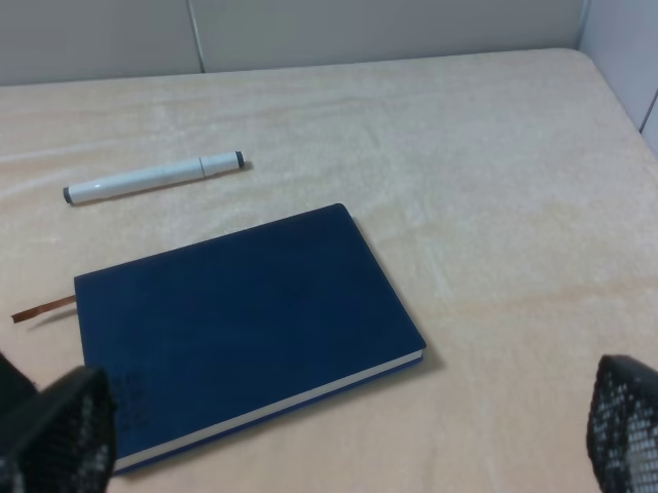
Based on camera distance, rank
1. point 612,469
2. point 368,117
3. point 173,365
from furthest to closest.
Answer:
point 368,117 → point 173,365 → point 612,469

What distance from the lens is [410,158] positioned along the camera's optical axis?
55.3 cm

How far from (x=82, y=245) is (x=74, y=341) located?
8.9 cm

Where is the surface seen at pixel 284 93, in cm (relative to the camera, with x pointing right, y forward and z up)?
(-4.6, 62.1, 15.2)

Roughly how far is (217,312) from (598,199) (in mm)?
320

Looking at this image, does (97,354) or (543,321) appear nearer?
(97,354)

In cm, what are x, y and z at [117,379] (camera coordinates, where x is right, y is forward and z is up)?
(-13.3, 39.4, -8.3)

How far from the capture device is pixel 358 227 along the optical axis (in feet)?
1.641

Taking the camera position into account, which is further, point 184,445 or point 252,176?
point 252,176

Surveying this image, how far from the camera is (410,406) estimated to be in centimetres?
39.8

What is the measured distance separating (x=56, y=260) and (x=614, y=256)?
0.423m

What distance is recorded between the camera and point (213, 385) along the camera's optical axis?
0.390 metres

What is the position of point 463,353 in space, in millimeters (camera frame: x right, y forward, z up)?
(89, 422, -72)

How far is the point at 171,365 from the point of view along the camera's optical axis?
40.0 centimetres

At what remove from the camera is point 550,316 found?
44.0cm

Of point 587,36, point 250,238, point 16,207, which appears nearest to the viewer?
point 250,238

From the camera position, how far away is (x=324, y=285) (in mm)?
441

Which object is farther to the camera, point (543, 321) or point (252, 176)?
point (252, 176)

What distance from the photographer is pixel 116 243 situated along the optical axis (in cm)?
49.2

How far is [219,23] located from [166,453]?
41.2cm

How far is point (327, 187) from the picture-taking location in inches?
20.93

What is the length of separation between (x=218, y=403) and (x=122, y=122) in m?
0.326

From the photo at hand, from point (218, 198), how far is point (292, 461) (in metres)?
0.236
